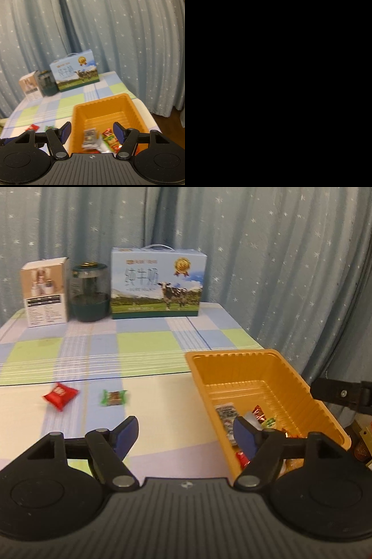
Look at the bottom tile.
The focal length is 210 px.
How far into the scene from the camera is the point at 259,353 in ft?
1.424

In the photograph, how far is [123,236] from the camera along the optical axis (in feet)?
1.903

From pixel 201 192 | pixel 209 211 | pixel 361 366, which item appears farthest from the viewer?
pixel 361 366

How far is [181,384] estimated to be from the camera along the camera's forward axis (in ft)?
1.391

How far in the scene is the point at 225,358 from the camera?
0.415 m

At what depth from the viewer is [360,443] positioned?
1.055m

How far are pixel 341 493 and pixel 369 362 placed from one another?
4.345 feet

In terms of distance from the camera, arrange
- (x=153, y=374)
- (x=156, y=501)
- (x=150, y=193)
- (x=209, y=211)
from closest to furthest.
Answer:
(x=156, y=501) < (x=153, y=374) < (x=150, y=193) < (x=209, y=211)

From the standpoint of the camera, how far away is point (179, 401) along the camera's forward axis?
38.8 centimetres

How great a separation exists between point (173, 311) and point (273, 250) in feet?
1.980

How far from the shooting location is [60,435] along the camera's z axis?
84mm

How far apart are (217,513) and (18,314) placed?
84.9cm

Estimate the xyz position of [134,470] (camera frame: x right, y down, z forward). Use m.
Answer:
(-0.072, 0.137, 0.271)

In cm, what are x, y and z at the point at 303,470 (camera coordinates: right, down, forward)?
(4.0, 3.4, 6.0)

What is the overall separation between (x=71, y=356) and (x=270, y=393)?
17.79 inches

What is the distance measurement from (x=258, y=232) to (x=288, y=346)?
704 mm

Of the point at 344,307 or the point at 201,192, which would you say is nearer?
the point at 201,192

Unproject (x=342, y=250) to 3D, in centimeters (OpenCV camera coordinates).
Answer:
(82.4, -63.3, 75.2)

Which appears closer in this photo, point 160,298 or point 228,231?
point 160,298

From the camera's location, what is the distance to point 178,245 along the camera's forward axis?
2.196ft

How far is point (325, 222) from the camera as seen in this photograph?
714 mm

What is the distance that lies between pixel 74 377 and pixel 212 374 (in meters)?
0.279

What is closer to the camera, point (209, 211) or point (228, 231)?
point (209, 211)
